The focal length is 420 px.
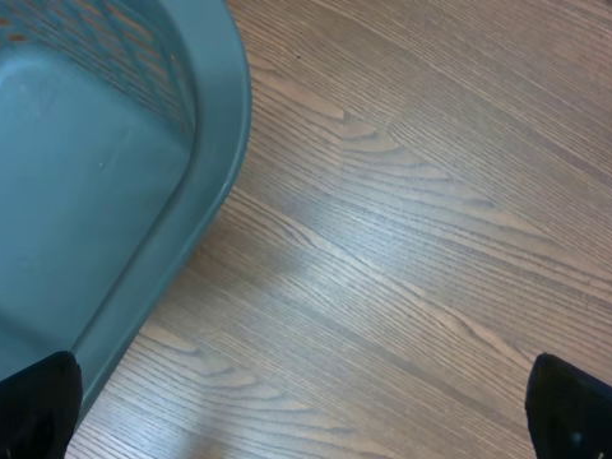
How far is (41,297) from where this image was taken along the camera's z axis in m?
0.400

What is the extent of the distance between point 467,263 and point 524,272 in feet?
0.216

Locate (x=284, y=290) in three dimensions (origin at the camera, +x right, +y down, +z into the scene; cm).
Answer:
(-2.2, 6.3, 42.9)

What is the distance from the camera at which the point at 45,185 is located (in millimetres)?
399

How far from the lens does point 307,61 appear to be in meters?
0.426

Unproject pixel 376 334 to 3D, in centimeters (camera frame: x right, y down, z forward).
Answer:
(7.5, 11.1, 43.7)

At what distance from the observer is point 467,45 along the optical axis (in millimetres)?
439

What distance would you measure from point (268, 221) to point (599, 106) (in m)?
0.385

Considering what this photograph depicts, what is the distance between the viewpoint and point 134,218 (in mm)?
404

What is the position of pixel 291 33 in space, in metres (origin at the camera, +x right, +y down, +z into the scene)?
(-0.015, -0.201, 0.425)

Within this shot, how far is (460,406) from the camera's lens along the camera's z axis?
445mm

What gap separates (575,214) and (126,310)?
473 mm

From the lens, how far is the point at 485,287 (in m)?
0.444

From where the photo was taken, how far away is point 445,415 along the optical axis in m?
0.444

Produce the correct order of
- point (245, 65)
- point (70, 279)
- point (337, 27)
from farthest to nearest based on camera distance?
point (337, 27)
point (70, 279)
point (245, 65)

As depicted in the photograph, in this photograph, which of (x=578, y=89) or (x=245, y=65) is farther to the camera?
(x=578, y=89)

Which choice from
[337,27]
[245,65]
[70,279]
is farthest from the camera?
[337,27]

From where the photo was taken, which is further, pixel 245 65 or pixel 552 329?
pixel 552 329

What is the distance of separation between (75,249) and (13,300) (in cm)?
7.8

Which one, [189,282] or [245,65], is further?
[189,282]

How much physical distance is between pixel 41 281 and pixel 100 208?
0.091 meters

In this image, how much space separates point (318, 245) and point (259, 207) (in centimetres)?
7.2

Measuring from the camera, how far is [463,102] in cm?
43.9
